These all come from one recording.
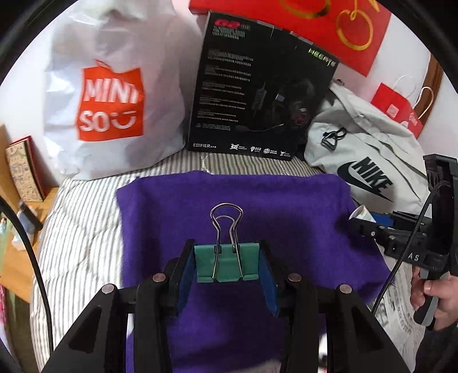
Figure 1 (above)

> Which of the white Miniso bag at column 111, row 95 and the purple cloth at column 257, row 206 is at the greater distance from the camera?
purple cloth
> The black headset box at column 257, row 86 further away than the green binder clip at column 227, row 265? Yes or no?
Yes
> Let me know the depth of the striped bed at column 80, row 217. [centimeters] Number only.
17.7
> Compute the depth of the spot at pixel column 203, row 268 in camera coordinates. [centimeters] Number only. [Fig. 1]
10.6
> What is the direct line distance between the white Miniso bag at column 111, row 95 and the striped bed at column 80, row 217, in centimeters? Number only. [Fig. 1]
16.3
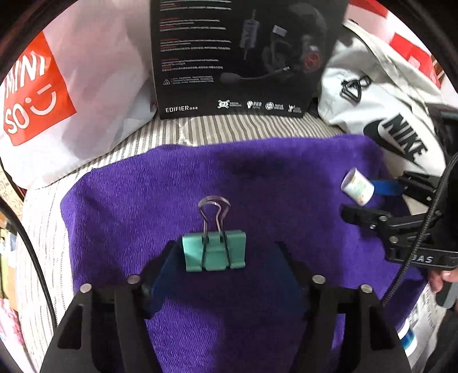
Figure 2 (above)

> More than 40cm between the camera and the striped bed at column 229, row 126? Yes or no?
No
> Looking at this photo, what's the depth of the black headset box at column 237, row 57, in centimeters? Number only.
14.2
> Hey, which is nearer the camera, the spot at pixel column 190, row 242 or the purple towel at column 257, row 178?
spot at pixel column 190, row 242
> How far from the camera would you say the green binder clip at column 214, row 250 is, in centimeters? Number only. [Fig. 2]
11.0
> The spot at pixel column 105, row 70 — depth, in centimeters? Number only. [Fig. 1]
10.0
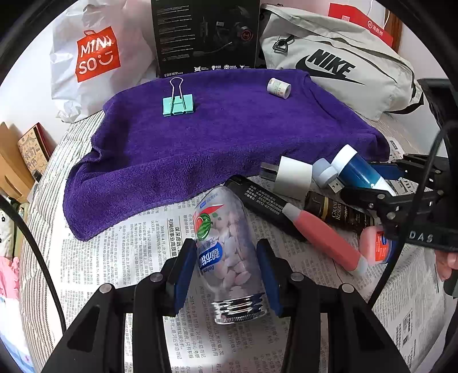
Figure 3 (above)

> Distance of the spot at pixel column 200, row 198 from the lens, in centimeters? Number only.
14.7
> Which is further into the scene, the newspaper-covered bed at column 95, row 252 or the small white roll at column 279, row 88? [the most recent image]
small white roll
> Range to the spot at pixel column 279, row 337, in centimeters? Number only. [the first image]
13.6
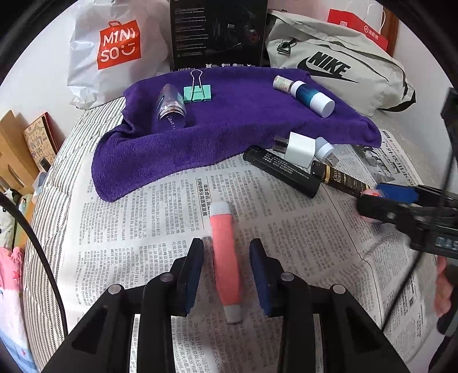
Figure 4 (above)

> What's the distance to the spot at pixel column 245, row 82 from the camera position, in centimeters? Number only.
27.9
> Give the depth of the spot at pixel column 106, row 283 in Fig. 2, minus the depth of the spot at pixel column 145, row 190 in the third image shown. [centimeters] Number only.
-3.5
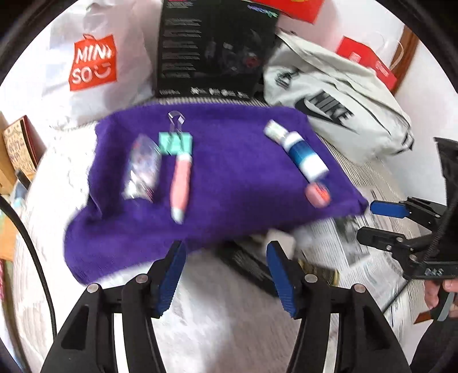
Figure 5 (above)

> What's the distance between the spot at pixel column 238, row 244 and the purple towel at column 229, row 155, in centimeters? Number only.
12.7
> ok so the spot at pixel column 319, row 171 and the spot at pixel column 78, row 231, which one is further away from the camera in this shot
spot at pixel column 319, row 171
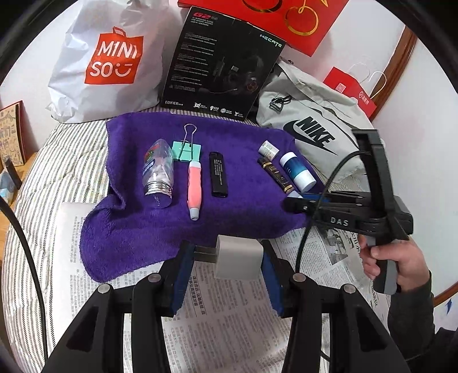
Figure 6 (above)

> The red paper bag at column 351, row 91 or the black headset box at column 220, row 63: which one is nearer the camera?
black headset box
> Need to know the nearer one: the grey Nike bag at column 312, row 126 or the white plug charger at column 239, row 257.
white plug charger
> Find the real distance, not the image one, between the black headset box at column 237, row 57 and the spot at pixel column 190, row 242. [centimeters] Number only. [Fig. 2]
18.4
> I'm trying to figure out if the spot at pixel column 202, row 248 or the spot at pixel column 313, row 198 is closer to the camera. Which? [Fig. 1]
spot at pixel column 202, row 248
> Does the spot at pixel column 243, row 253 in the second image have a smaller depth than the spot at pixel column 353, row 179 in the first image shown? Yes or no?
Yes
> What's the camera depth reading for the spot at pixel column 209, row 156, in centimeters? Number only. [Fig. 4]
16.0
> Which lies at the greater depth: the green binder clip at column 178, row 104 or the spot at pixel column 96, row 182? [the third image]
green binder clip at column 178, row 104
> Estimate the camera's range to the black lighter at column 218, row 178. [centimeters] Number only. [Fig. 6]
23.4
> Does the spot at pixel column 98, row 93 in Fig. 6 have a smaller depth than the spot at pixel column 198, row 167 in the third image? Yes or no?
No
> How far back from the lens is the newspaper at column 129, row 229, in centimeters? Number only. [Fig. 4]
13.0
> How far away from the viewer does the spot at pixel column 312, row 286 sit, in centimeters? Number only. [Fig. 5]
6.7
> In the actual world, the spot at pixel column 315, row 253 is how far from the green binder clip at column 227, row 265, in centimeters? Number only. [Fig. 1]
16.4
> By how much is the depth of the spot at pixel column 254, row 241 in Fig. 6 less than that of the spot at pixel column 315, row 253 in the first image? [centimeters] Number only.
10.2
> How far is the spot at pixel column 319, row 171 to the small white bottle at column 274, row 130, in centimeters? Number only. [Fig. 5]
9.8
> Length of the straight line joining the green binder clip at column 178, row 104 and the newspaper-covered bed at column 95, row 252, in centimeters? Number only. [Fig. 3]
20.2
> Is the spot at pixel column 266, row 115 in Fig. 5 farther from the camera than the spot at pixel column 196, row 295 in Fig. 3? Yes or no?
Yes
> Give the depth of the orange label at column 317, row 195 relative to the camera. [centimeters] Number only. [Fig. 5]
20.8
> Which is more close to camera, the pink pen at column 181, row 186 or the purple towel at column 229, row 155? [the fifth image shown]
pink pen
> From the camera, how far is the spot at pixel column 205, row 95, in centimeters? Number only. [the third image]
23.9
